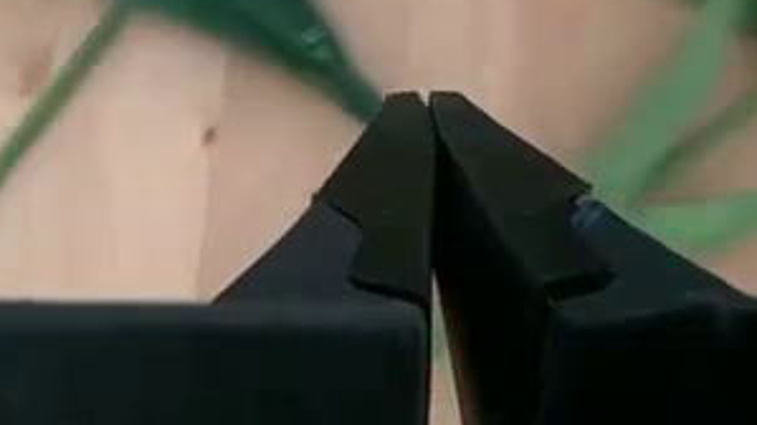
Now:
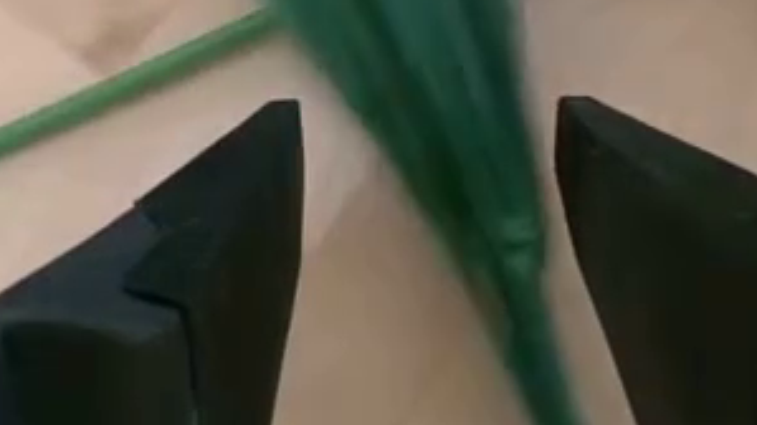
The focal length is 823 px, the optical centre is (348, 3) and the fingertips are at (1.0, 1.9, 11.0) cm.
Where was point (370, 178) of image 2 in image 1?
[227, 68]
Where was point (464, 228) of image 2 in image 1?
[283, 52]
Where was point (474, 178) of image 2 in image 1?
[274, 20]
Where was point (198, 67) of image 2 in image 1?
[97, 55]
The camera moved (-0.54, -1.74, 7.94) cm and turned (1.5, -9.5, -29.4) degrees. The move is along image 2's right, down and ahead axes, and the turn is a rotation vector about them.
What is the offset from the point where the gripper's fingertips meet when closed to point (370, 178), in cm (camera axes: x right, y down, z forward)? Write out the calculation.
Same point in image 1: (227, 68)
Lens distortion: small
With the camera's turn undone = (227, 68) rotated by (-1.5, 9.5, 29.4) degrees = (337, 55)
Parallax in y = 55 − 178 = -123 px
Pixels from centre = 55 − 3 = 52 px
Depth = (focal length × move down − pixels from centre × move ahead) ÷ parallax = (823 × (-1.74) − 52 × 7.94) ÷ (-123) = (-1432.02 − 412.88) ÷ (-123) = -1844.9 ÷ (-123) = 15.0 cm
Right of the camera = (x − centre x) × depth ÷ focal length = (370 − 348) × 15.0 ÷ 823 = 0.4 cm
Down from the camera = (y − centre y) × depth ÷ focal length = (178 − 3) × 15.0 ÷ 823 = 3.2 cm
Offset = (right, down, depth) − fingertips = (0.4, 3.2, 15.0) − (1.0, 1.9, 11.0) = (-0.6, 1.3, 4.0) cm
If I closed now, would that point be between the fingertips? no
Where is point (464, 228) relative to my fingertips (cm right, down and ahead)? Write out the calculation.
Same point in image 1: (283, 52)
Lens distortion: small
With the camera's turn undone = (283, 52) rotated by (-1.5, 9.5, 29.4) degrees = (393, 69)
Parallax in y = 69 − 228 = -159 px
Pixels from centre = 69 − 3 = 66 px
Depth = (focal length × move down − pixels from centre × move ahead) ÷ parallax = (823 × (-1.74) − 66 × 7.94) ÷ (-159) = (-1432.02 − 524.04) ÷ (-159) = -1956.06 ÷ (-159) = 12.3 cm
Right of the camera = (x − centre x) × depth ÷ focal length = (464 − 348) × 12.3 ÷ 823 = 1.7 cm
Down from the camera = (y − centre y) × depth ÷ focal length = (228 − 3) × 12.3 ÷ 823 = 3.4 cm
Offset = (right, down, depth) − fingertips = (1.7, 3.4, 12.3) − (1.0, 1.9, 11.0) = (0.7, 1.5, 1.3) cm
If I closed now, would that point be between the fingertips? no
